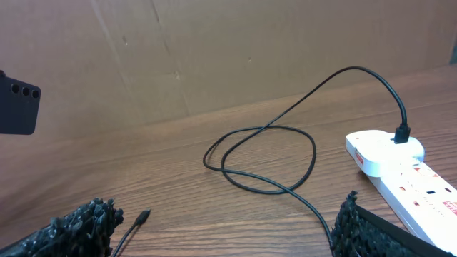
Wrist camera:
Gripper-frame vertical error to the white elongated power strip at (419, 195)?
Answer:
Down: 9.9 centimetres
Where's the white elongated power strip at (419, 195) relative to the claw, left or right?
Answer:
Right
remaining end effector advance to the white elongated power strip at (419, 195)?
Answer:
12.5 centimetres
